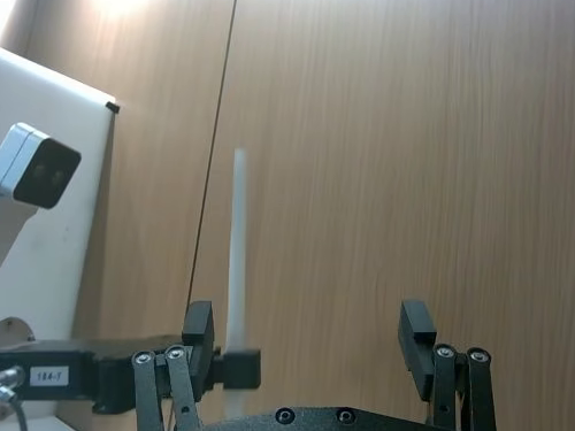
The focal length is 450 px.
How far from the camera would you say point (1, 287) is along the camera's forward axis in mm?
800

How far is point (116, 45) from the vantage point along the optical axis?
3.377 feet

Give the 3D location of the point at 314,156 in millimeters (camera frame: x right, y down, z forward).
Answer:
(37, -80, 620)

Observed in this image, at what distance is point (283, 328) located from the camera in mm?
606

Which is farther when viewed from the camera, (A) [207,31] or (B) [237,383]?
(A) [207,31]

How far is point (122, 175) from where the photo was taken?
0.92 metres

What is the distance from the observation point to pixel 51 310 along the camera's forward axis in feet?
2.87

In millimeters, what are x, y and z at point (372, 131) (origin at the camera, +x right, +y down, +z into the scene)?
(106, -106, 570)

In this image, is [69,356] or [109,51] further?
[109,51]

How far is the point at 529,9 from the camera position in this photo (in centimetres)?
47.5

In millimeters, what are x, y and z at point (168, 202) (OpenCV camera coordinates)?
(-214, -23, 807)

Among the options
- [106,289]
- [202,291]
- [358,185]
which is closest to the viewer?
[358,185]

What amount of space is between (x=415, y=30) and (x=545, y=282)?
0.33 m

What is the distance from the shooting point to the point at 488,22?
0.50 metres

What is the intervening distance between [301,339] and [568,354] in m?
0.29

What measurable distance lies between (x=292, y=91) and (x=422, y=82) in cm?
20.0

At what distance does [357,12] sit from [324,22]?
0.172 feet

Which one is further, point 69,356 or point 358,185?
point 358,185

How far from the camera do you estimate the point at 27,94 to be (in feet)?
2.72

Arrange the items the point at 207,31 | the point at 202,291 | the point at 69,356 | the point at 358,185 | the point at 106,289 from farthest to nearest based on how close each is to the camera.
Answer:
1. the point at 106,289
2. the point at 207,31
3. the point at 202,291
4. the point at 358,185
5. the point at 69,356

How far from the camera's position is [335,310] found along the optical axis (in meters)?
0.56

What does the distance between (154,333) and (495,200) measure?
578mm

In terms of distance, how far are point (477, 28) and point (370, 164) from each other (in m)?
0.19
